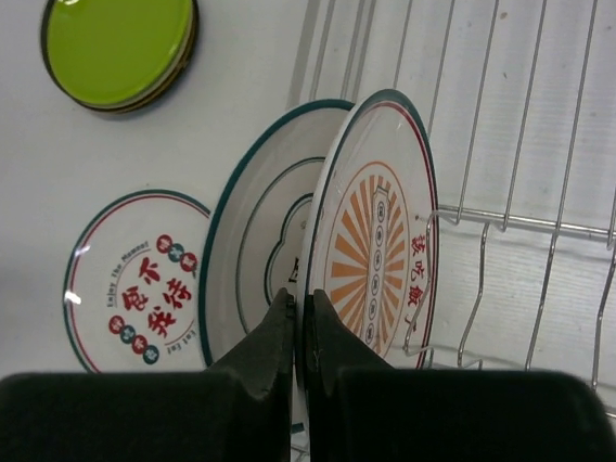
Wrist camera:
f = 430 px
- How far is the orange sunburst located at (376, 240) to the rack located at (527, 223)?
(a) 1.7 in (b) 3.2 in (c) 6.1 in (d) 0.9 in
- c
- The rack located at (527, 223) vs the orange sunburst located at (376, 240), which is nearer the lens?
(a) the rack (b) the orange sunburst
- b
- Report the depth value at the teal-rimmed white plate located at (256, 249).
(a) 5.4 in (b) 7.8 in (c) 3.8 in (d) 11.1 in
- b
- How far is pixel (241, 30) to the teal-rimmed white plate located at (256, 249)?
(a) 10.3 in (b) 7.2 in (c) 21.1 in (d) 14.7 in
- a
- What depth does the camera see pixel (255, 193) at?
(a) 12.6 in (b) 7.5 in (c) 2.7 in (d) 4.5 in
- b
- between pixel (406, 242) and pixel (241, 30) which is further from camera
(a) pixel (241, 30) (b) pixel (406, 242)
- a
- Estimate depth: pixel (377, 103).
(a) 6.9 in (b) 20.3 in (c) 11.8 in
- a
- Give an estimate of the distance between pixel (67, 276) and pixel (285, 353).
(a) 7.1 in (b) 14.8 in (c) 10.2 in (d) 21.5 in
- b
